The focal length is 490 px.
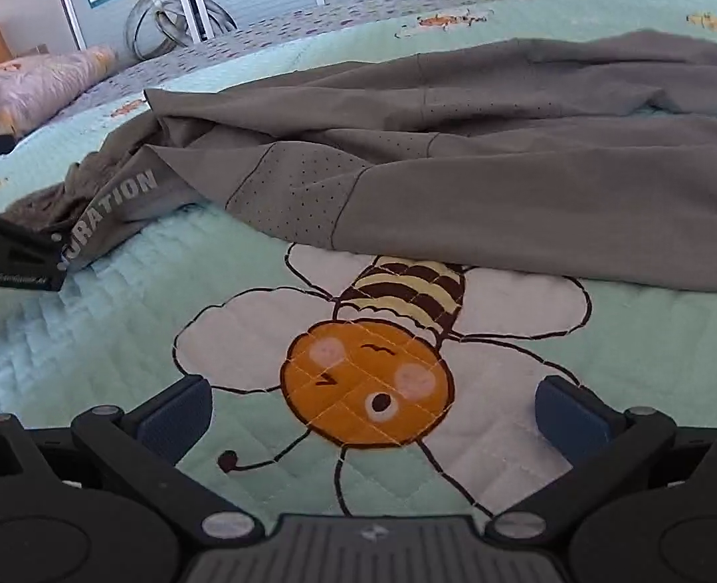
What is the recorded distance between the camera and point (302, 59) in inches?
26.59

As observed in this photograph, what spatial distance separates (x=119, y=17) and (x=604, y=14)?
259.9 cm

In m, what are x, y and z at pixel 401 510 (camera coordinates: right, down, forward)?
(0.012, 0.063, 0.133)

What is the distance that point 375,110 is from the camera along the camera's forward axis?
0.334 meters

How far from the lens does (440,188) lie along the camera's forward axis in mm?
229

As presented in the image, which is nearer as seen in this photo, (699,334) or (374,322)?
(699,334)

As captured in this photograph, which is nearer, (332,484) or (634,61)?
(332,484)

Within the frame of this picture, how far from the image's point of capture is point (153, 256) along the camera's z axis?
297 mm

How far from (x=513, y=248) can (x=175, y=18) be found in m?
2.699

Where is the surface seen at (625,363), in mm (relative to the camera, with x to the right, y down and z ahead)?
(89, 25, 149)

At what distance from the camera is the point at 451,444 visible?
0.147 metres

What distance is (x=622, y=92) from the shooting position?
29.5cm

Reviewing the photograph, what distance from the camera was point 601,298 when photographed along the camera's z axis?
0.571 feet

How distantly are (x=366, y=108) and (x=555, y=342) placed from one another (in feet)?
0.775

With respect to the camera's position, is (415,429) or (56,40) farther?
(56,40)

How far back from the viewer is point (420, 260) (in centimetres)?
22.1

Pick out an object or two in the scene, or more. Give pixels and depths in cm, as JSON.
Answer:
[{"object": "bee-print quilt", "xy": [708, 395], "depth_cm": 12.8}]

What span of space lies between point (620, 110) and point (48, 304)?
0.410 meters
